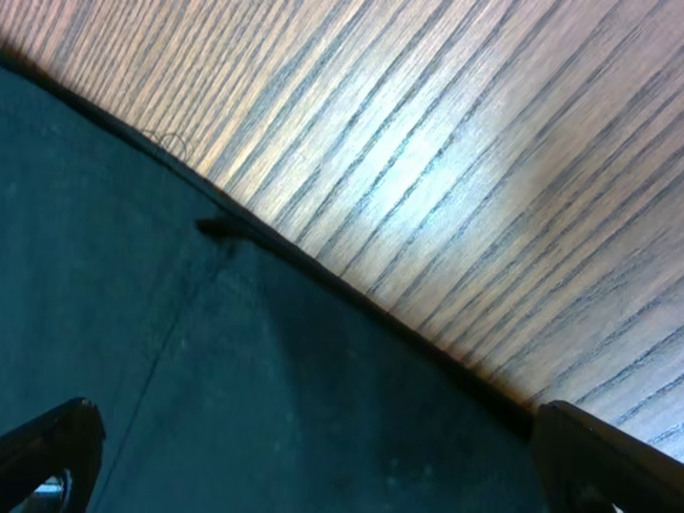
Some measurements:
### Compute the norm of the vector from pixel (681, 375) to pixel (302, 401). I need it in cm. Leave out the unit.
11.5

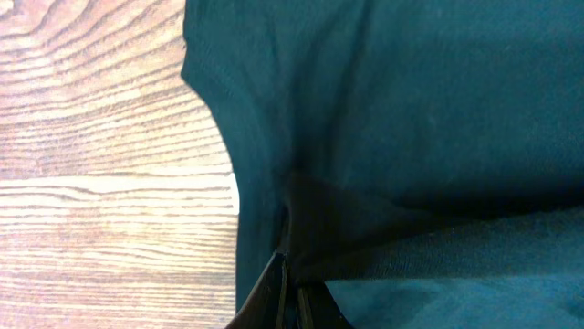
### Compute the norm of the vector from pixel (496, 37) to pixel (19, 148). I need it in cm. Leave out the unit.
31.1

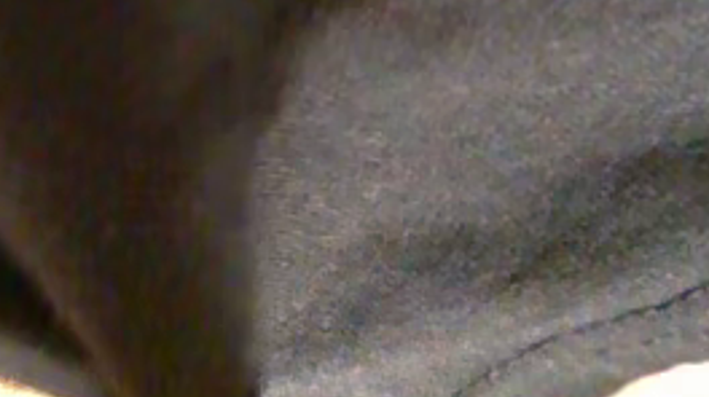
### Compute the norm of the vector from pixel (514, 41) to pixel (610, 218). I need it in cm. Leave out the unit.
2.2

